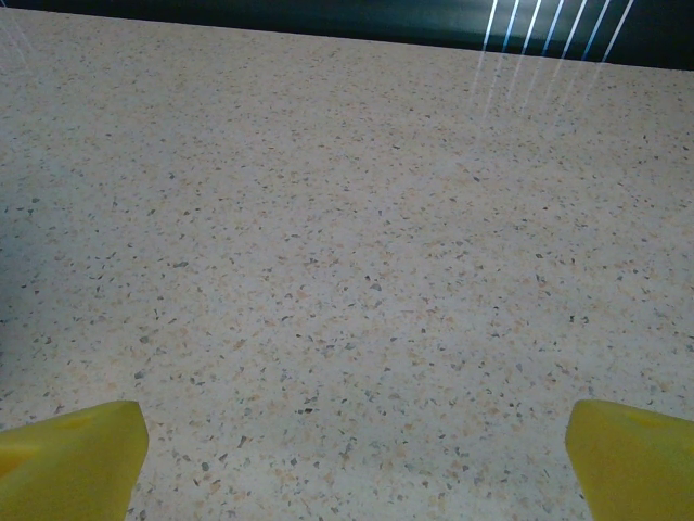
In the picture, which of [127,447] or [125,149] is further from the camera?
[125,149]

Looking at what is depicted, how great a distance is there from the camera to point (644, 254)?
0.229 metres

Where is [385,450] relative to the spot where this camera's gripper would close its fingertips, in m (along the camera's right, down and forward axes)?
(0.013, 0.037, 0.070)

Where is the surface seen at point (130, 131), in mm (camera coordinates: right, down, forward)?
(-152, -93, 294)

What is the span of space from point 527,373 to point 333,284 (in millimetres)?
98

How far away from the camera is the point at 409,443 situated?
0.165 meters

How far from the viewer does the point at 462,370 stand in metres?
0.184

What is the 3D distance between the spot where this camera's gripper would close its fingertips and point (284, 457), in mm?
82

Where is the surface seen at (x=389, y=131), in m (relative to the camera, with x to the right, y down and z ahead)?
(0.029, -0.093, 0.297)

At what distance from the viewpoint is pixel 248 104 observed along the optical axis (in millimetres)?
317

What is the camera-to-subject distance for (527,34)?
38.8cm

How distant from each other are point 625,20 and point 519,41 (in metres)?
0.086

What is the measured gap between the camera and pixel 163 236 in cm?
23.2

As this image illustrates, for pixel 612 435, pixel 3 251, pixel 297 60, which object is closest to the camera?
pixel 612 435

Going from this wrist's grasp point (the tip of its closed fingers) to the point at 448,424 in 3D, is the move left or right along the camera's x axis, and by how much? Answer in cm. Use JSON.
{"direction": "right", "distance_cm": 3.9}

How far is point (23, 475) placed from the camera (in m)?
0.063

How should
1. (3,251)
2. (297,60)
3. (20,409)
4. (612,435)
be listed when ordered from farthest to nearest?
(297,60), (3,251), (20,409), (612,435)

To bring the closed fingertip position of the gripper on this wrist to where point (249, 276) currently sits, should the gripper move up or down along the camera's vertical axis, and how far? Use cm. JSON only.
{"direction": "up", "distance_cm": 2.9}

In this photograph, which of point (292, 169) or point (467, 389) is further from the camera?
point (292, 169)

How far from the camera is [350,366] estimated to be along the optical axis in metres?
0.185

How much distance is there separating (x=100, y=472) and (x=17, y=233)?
210 millimetres

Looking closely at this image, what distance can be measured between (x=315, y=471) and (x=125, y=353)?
9.9cm

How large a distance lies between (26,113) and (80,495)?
1.097 feet

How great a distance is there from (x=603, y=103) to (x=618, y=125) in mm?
29

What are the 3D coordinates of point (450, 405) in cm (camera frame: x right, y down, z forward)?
(4.2, 5.8, 17.5)

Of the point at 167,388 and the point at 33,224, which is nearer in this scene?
the point at 167,388

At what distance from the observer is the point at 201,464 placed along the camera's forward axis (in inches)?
6.25
